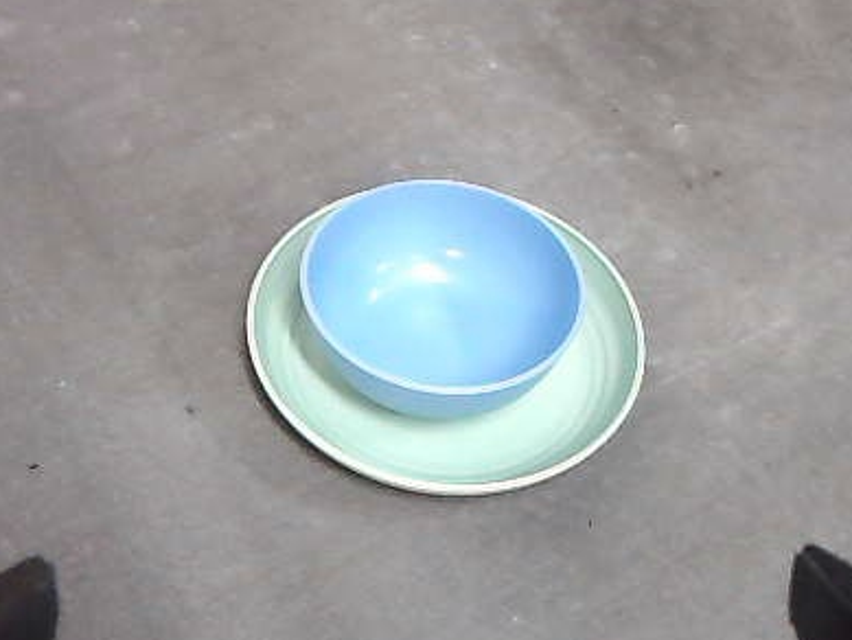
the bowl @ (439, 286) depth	0.531 m
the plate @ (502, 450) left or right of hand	Right
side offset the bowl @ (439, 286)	0.004 m right
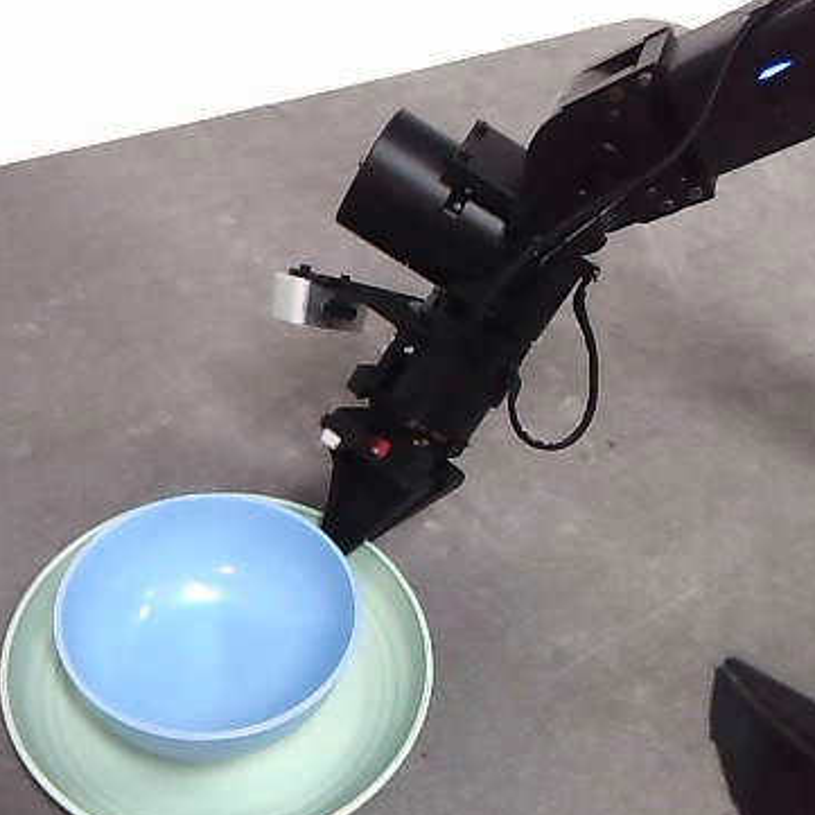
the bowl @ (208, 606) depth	0.506 m
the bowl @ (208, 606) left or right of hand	Left
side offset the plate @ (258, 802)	0.036 m left
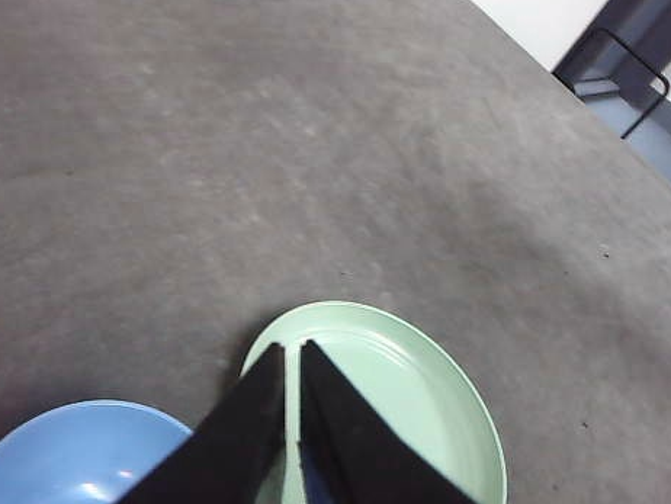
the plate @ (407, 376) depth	0.511 m
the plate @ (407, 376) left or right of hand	Right
